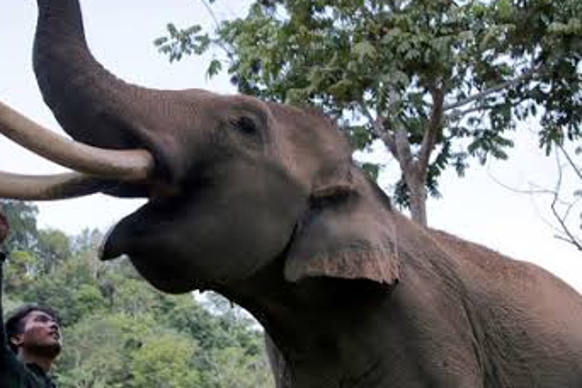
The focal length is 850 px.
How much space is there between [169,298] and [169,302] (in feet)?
0.94

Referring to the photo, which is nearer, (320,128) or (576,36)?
(320,128)

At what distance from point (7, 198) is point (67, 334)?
150ft

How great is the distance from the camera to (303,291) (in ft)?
6.80

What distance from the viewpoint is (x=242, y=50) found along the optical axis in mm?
7908

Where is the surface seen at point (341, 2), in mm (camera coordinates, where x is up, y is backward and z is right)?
(1588, -7136, 414)

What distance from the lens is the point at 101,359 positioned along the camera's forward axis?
43212 mm

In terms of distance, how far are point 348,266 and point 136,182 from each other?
0.53 metres

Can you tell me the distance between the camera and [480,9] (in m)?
6.85

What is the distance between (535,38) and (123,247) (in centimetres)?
668

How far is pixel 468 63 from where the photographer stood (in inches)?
304

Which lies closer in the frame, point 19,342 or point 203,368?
point 19,342

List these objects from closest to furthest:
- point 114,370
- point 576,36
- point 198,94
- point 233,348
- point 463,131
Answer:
point 198,94 → point 576,36 → point 463,131 → point 114,370 → point 233,348

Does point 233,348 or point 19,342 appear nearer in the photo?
point 19,342

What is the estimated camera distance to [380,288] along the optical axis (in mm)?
2117

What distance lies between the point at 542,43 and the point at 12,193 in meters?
6.87

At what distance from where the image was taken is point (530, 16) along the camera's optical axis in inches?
302

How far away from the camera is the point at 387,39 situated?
6919 mm

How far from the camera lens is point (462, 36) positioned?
269 inches

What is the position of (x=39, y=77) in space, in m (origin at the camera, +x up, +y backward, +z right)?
(0.26, -1.92, -0.57)

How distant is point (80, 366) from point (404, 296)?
43380 mm

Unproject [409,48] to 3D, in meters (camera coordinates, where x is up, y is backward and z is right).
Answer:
(1.17, -6.93, 0.95)

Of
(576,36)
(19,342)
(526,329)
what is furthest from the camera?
(576,36)
